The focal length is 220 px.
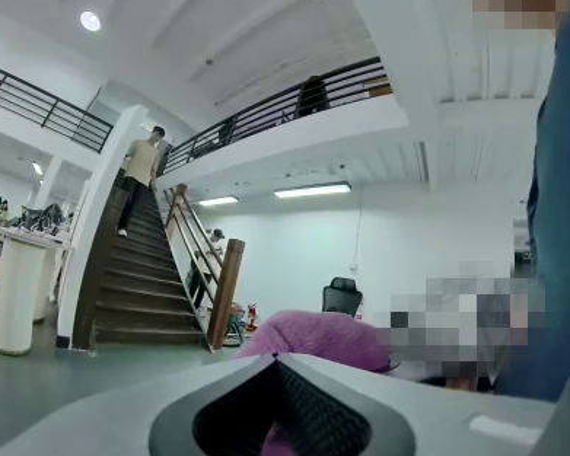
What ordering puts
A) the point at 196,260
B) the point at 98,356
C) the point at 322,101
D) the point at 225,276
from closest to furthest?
1. the point at 98,356
2. the point at 225,276
3. the point at 322,101
4. the point at 196,260

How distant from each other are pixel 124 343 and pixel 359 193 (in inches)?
134.15

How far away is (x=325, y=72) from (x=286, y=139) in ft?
11.418

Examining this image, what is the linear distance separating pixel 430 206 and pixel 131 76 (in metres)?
7.098

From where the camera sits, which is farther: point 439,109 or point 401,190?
point 401,190

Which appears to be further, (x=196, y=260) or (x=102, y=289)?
(x=196, y=260)

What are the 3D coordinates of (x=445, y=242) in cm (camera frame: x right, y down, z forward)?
(192.8, 14.4, 231.2)

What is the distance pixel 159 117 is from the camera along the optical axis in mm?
5562

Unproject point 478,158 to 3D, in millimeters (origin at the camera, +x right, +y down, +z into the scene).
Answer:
(2177, -833, 1989)

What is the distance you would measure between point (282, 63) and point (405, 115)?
431.4cm

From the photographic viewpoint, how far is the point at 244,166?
306.7cm

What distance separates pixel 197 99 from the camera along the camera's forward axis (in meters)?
5.848

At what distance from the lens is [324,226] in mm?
3362

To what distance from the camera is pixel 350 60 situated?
417.5 centimetres

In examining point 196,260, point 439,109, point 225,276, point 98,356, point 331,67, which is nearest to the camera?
point 98,356

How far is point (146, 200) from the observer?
13.870 feet

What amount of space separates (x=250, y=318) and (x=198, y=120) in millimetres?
5726

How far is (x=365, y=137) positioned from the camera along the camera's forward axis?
2021 millimetres

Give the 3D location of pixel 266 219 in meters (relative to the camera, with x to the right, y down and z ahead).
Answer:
(-0.356, -0.167, 4.110)

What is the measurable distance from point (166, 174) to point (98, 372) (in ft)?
14.501

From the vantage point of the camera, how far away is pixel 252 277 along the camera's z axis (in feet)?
12.612

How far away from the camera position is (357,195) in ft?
10.466

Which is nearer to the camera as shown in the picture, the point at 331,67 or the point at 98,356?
the point at 98,356
